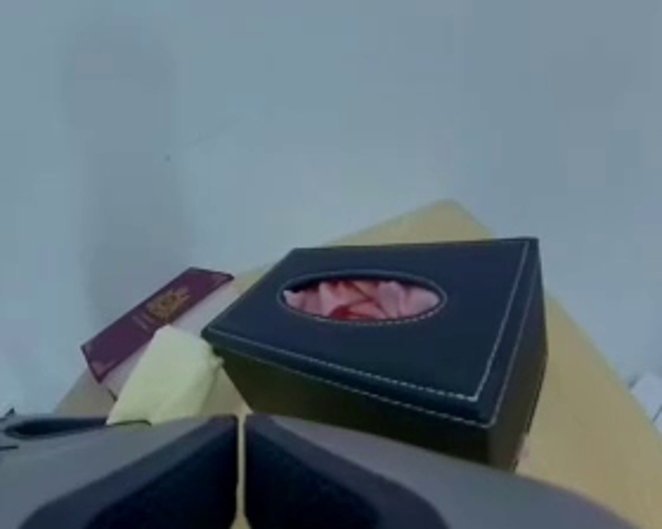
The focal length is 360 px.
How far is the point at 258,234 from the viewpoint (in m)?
0.557

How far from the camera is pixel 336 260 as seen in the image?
0.282 meters

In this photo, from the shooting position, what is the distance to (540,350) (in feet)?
0.704

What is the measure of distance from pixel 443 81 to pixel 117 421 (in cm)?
54.1

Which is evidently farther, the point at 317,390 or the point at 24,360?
the point at 24,360

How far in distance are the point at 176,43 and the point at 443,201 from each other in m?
0.464

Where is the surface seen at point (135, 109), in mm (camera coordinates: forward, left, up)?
(475, 300, 249)

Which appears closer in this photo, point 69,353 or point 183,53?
point 183,53

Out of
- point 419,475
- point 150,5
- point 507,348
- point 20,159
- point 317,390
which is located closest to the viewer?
point 419,475

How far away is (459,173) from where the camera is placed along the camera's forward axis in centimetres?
52.2

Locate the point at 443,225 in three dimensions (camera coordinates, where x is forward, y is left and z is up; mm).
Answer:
(471, -147, 49)

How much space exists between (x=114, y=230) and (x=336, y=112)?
42.6cm

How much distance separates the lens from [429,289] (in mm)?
208

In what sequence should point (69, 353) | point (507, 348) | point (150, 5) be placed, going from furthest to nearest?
point (69, 353) > point (150, 5) > point (507, 348)

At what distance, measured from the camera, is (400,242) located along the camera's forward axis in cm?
48.2

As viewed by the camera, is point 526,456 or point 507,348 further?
point 526,456

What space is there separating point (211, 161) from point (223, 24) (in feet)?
0.680

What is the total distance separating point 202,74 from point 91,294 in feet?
1.549

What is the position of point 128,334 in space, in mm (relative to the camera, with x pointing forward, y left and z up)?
(428, 269, -100)

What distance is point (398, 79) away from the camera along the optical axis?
470 millimetres

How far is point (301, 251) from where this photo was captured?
321 millimetres

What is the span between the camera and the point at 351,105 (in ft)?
1.586

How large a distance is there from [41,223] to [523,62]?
86.8 centimetres
